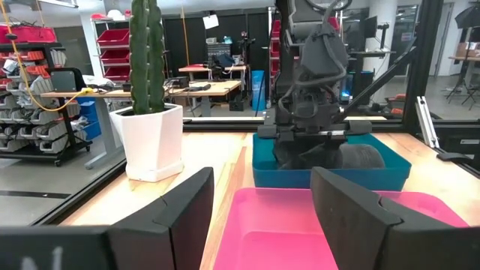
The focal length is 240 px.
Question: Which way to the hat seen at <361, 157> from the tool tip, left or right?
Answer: right

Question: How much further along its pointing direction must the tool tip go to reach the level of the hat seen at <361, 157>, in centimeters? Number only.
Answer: 28.8

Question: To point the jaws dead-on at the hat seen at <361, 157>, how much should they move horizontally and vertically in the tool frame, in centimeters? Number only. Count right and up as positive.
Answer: 19.6, -12.0

